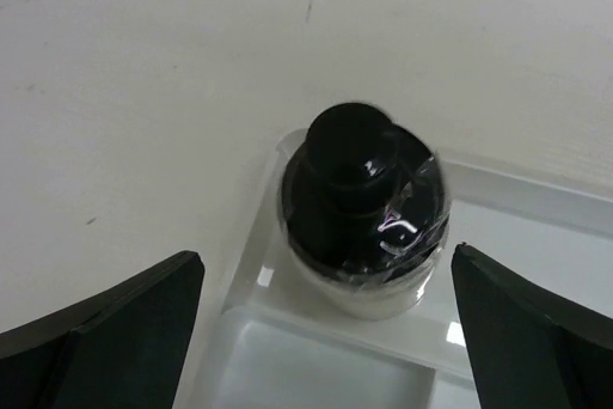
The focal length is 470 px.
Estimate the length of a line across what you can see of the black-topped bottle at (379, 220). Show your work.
Actual span ≈ 5.9 cm
Edge pixels: (287, 164), (438, 256)
Span in pixels = √((438 - 287)² + (256 - 164)²) = 177 px
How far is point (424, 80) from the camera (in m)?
0.29
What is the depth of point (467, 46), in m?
0.30
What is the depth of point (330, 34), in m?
0.31
